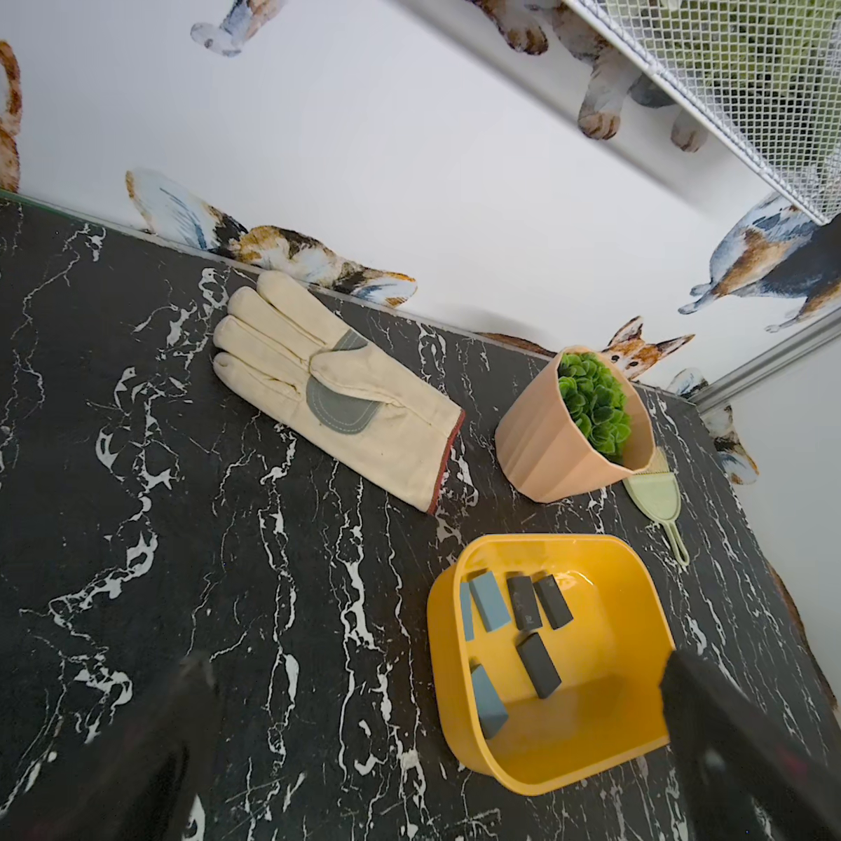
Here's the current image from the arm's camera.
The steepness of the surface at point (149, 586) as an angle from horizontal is 0°.
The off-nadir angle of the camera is 43°.
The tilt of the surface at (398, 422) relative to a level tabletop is 4°.
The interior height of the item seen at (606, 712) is 6.2 cm.
